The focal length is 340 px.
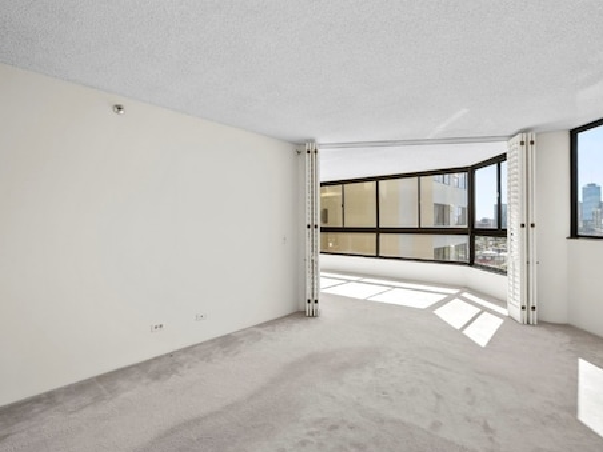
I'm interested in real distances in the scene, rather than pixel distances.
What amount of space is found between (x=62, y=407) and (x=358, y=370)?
2.07m

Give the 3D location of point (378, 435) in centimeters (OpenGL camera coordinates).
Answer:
(46, -120, -191)

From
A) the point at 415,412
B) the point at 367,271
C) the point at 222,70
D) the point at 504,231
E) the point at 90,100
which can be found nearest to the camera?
the point at 415,412

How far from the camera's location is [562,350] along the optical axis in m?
2.84

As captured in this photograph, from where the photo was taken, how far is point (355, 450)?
181 centimetres

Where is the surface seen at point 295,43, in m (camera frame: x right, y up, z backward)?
(-0.01, 1.09, -2.03)

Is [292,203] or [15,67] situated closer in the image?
[15,67]

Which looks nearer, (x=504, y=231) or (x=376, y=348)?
(x=376, y=348)

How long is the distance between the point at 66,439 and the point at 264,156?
121 inches

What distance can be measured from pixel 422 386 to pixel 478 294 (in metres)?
3.37

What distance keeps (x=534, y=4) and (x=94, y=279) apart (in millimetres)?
3499

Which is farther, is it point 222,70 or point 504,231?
point 504,231

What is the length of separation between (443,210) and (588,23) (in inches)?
189

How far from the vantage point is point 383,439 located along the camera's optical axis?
1874 mm

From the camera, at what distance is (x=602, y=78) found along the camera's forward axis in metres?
2.20

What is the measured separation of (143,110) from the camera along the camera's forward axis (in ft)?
10.7

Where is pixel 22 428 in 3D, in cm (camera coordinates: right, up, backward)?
(-165, -122, -236)

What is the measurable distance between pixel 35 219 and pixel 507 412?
3.50 metres

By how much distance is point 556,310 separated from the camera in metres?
3.59

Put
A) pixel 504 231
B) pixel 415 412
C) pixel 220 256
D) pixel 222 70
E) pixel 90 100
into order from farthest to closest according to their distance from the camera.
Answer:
1. pixel 504 231
2. pixel 220 256
3. pixel 90 100
4. pixel 222 70
5. pixel 415 412

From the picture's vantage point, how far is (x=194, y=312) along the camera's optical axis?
3.65 meters

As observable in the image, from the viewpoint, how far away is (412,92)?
2640mm

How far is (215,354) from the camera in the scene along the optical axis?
335 cm
